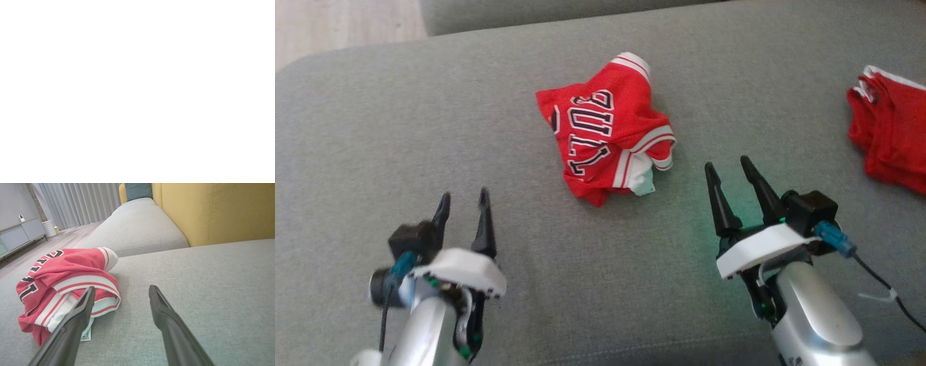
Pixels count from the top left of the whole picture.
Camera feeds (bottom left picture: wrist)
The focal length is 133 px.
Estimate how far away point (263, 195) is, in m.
0.347
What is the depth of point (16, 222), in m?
2.586
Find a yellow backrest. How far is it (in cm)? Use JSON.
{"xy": [225, 204], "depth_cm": 38.4}
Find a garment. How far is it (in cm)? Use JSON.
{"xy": [65, 285], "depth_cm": 17.1}
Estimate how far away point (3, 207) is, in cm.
235.8
